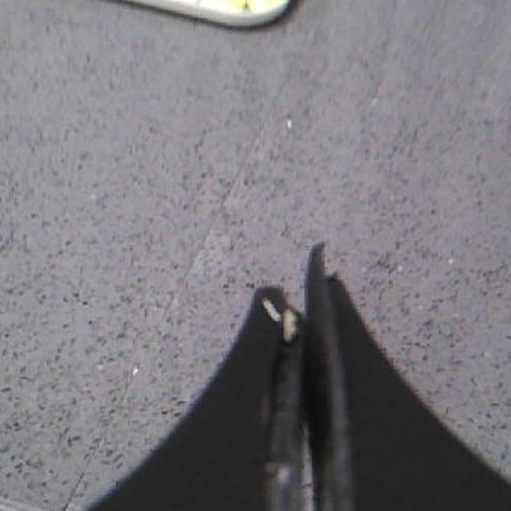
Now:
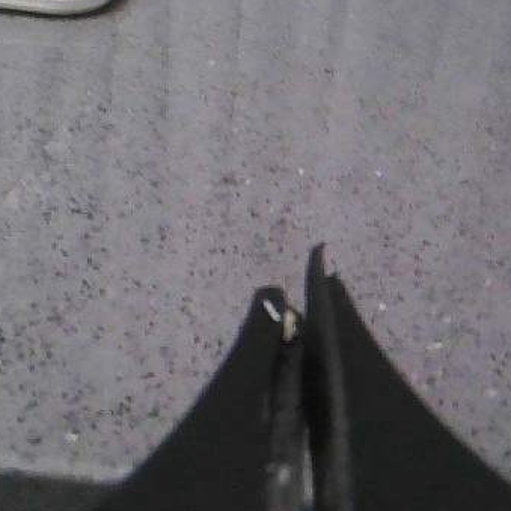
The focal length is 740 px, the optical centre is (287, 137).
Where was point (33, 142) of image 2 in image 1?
[214, 195]
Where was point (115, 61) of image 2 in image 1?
[285, 92]
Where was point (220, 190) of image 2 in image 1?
[375, 274]
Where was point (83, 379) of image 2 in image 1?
hidden
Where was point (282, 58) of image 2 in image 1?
[444, 99]
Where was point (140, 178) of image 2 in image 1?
[305, 251]
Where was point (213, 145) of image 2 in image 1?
[371, 215]
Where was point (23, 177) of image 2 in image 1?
[206, 238]
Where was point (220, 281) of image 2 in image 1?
hidden
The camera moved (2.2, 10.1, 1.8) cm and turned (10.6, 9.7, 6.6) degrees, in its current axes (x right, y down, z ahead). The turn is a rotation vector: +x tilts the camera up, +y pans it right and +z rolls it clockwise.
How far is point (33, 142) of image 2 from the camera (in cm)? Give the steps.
Match in image 1: (214, 195)
Lens distortion: small
With the camera's turn undone = (214, 195) rotated by (-10.6, -9.7, -6.6) degrees = (95, 357)
Disparity in y = 357 - 142 = 215 px
Pixels from centre = 357 - 137 = 220 px
Depth = (focal length · move down - pixels from centre · move ahead) / disparity = (740 · 10.1 - 220 · 1.8) / 215 = (7474 - 396) / 215 = 7078 / 215 = 32.9 cm
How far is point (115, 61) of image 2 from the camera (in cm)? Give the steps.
Match in image 1: (285, 92)
Lens distortion: small
With the camera's turn undone = (285, 92) rotated by (-10.6, -9.7, -6.6) degrees = (161, 238)
Disparity in y = 238 - 61 = 177 px
Pixels from centre = 238 - 137 = 101 px
Depth = (focal length · move down - pixels from centre · move ahead) / disparity = (740 · 10.1 - 101 · 1.8) / 177 = (7474 - 181.8) / 177 = 7292.2 / 177 = 41.2 cm
